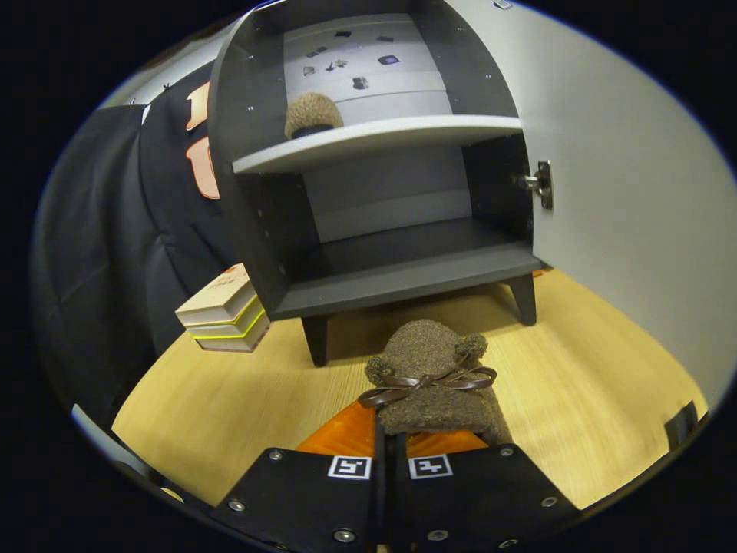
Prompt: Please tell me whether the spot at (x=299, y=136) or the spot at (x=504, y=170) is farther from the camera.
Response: the spot at (x=504, y=170)

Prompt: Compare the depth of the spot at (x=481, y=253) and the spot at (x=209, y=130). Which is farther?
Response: the spot at (x=481, y=253)

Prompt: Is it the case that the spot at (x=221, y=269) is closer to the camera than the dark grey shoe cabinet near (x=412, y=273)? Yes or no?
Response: no

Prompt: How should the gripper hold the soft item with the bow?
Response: Gently, without pulling the bow

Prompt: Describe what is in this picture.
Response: A gripper is at a fuzzy brown slipper with a bow, in front of an open dark grey cabinet with a similar fuzzy item on its shelf.

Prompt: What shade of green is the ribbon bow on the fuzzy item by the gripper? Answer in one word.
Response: Brown

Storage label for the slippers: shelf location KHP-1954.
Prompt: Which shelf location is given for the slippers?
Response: KHP-1954

